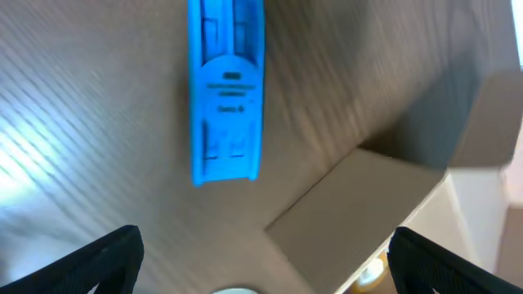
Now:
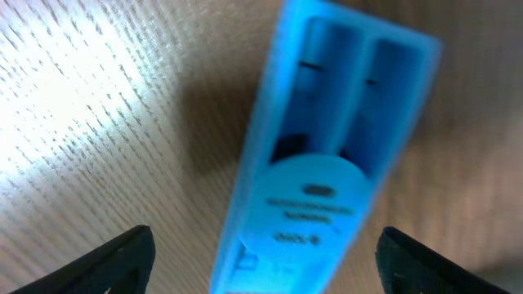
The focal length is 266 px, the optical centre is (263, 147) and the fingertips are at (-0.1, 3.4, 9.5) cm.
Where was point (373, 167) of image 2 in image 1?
[255, 58]
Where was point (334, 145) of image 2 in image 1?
[231, 50]
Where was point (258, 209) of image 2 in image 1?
[204, 91]
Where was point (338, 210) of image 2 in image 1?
[246, 86]
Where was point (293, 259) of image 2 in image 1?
[235, 124]
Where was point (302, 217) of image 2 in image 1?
[229, 94]
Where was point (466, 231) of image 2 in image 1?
[341, 116]
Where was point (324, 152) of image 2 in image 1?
[227, 54]
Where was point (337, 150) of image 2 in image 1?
[233, 52]
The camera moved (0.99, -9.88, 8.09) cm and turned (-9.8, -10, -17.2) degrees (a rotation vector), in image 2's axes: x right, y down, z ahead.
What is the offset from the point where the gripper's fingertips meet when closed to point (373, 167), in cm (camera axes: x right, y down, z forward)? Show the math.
Match in image 1: (255, 58)
Lens distortion: small
Corrected for the turn = (255, 58) rotated by (9.8, 10, 17.2) degrees = (339, 11)
Parallax in y = 11 − 167 = -156 px
Pixels from centre = 11 − 147 = -136 px
Depth = (focal length × move down − pixels from centre × move ahead) / parallax = (266 × (-9.88) − (-136) × 8.09) / (-156) = (-2628.08 − (-1100.24)) / (-156) = -1527.84 / (-156) = 9.8 cm
Right of the camera = (x − centre x) × depth / focal length = (373 − 263) × 9.8 / 266 = 4.1 cm
Down from the camera = (y − centre y) × depth / focal length = (167 − 147) × 9.8 / 266 = 0.7 cm
Offset = (right, down, depth) − fingertips = (4.1, 0.7, 9.8) − (-0.1, 3.4, 9.5) = (4.2, -2.7, 0.3) cm
If I closed now, would that point be between the fingertips? no
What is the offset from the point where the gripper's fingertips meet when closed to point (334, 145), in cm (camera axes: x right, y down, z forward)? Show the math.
Match in image 1: (231, 50)
Lens distortion: small
Corrected for the turn = (231, 50) rotated by (9.8, 10, 17.2) degrees = (316, -4)
Parallax in y = -4 − 145 = -149 px
Pixels from centre = -4 − 147 = -151 px
Depth = (focal length × move down − pixels from centre × move ahead) / parallax = (266 × (-9.88) − (-151) × 8.09) / (-149) = (-2628.08 − (-1221.59)) / (-149) = -1406.49 / (-149) = 9.4 cm
Right of the camera = (x − centre x) × depth / focal length = (334 − 263) × 9.4 / 266 = 2.5 cm
Down from the camera = (y − centre y) × depth / focal length = (145 − 147) × 9.4 / 266 = -0.1 cm
Offset = (right, down, depth) − fingertips = (2.5, -0.1, 9.4) − (-0.1, 3.4, 9.5) = (2.6, -3.5, -0.1) cm
If I closed now, would that point be between the fingertips? no
